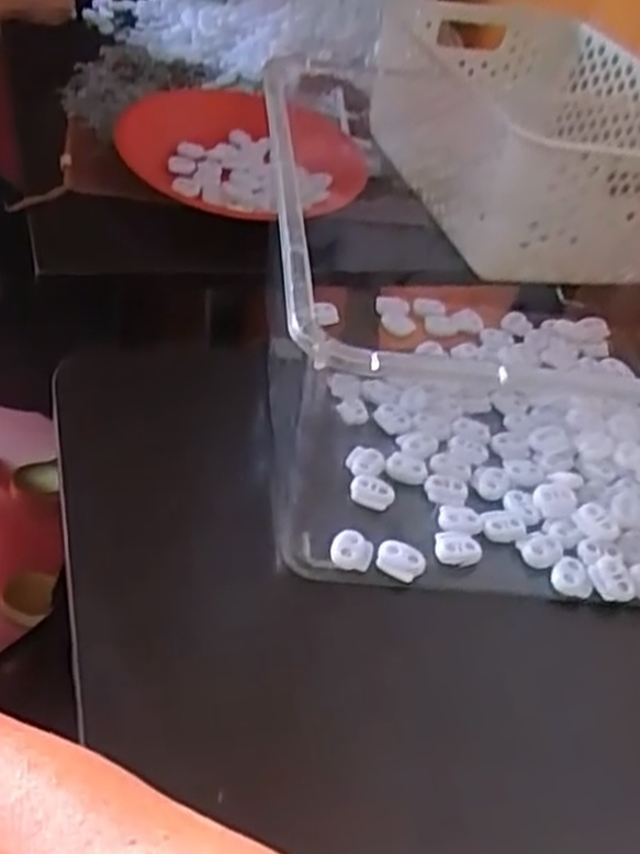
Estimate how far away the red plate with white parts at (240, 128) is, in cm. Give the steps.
Endpoints: (115, 124), (365, 186)
Real size: about 21.0 cm
Size in the image = sqrt((365 - 115)^2 + (186 - 124)^2) = 258 px
Focal length: about 850 px
Distance from the camera = focal length * real size / size in the image = 850 * 21.0 / 258 = 69.2 cm
